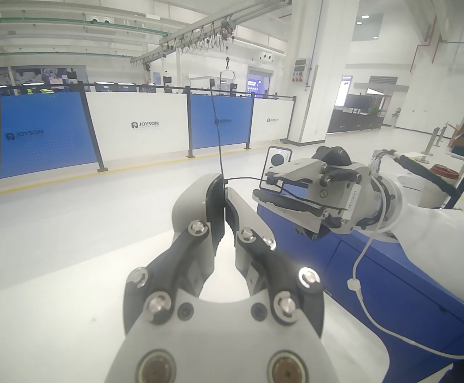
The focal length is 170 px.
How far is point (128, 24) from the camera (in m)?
4.808
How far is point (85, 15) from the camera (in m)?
4.143
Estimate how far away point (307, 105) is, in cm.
391.8
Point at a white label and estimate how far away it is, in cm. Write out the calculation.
Position in the image: (347, 214)
Edges: (345, 219), (358, 184)
Apparent span = √((358 - 345)² + (219 - 184)²) = 37 px
Real span ≈ 4.5 cm
Depth = focal length × real span / apparent span = 170 × 4.5 / 37 = 20.7 cm
